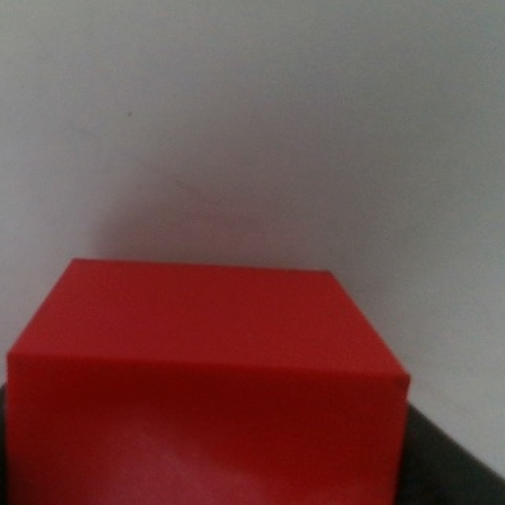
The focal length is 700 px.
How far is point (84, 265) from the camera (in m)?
0.142
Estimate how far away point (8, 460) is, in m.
0.095
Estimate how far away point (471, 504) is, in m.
0.080
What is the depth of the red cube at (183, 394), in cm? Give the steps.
True size ≈ 5.2 cm
Edges: (7, 394), (406, 394)
Size in the image = 406 - 7 = 399 px
Distance from the camera = focal length * true size / size in the image = 700 * 5.2 / 399 = 9.1 cm
